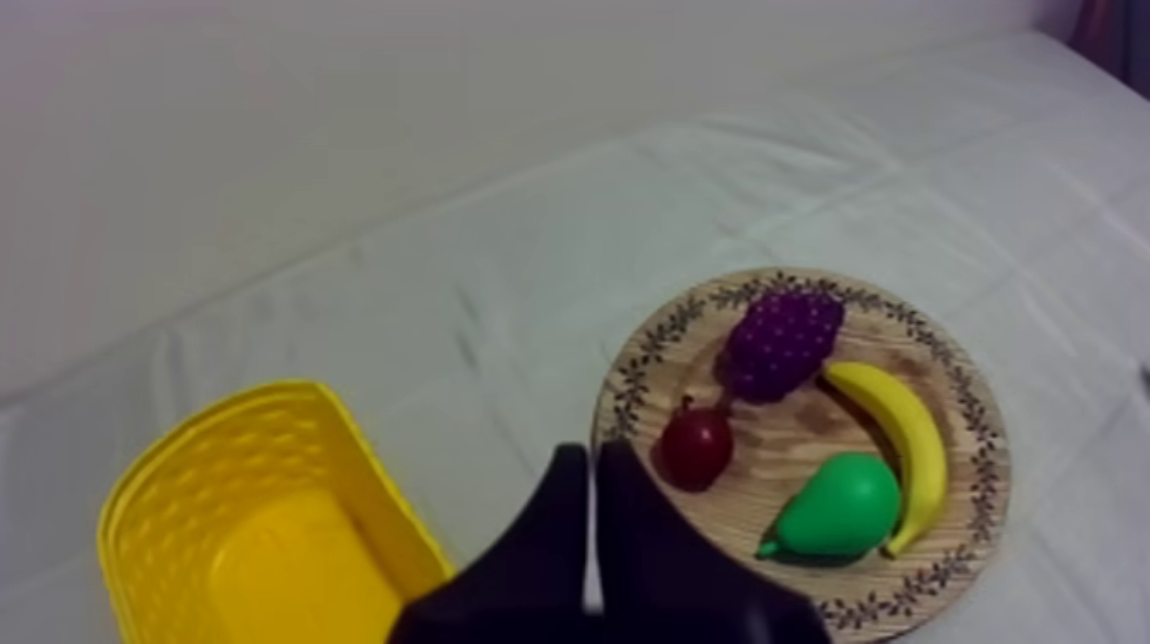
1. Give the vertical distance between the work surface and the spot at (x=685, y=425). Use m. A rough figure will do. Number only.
0.04
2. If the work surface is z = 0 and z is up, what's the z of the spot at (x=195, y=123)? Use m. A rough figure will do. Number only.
0.18
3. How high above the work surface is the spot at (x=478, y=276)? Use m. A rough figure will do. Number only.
0.00
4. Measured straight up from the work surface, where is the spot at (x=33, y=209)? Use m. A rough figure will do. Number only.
0.18
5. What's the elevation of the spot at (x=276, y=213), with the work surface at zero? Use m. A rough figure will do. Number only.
0.06
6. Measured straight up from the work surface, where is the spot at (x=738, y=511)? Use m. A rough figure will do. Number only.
0.00
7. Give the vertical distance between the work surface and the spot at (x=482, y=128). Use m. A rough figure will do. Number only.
0.06
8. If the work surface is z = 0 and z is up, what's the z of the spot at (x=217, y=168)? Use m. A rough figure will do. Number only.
0.13
